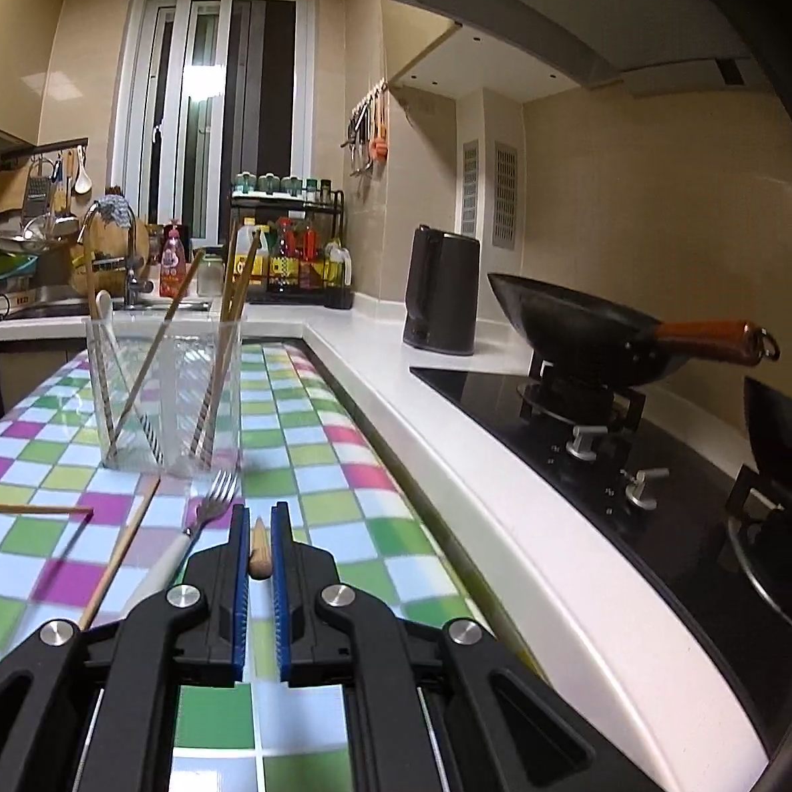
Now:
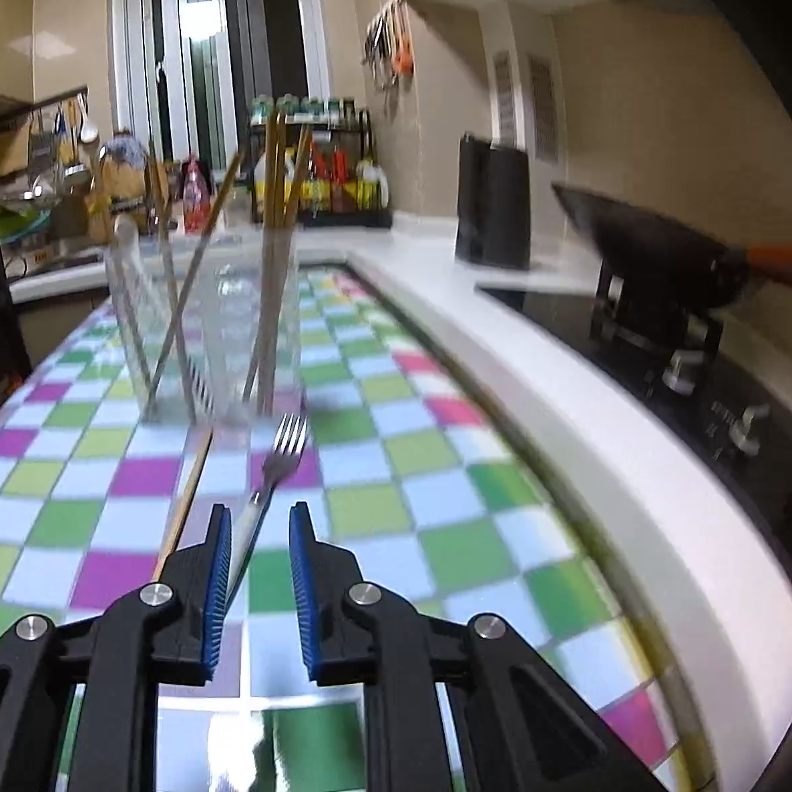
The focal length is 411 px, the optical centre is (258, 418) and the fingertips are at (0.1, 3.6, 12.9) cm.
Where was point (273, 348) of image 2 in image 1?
[216, 417]
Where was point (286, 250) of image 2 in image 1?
[232, 335]
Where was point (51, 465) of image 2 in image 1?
[23, 490]
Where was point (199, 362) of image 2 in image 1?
[154, 420]
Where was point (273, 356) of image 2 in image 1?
[216, 422]
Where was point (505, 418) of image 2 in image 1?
[410, 485]
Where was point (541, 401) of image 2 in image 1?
[438, 469]
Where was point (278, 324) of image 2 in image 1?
[221, 397]
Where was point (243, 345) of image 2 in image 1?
[193, 409]
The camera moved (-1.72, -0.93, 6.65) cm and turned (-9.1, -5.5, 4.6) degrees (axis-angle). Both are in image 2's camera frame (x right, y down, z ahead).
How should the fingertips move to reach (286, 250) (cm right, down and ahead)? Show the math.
Same point in image 1: (232, 335)
Lens distortion: too large to triangulate
Depth by eye ≈ 26.3 cm
Right of the camera ≈ 1.9 cm
Down from the camera ≈ -11.4 cm
From the fingertips = (right, down, depth) - fingertips = (1.9, -11.4, 26.3) - (0.1, 3.6, 12.9) = (1.8, -15.0, 13.4) cm
If I closed now, would that point be between the fingertips? no
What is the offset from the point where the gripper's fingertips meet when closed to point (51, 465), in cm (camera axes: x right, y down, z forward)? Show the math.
Same point in image 1: (23, 490)
Lens distortion: too large to triangulate
Depth by eye ≈ 31.0 cm
Right of the camera ≈ -17.2 cm
Down from the camera ≈ 3.9 cm
From the fingertips = (right, down, depth) - fingertips = (-17.2, 3.9, 31.0) - (0.1, 3.6, 12.9) = (-17.3, 0.3, 18.1) cm
If I closed now, would that point be between the fingertips? no
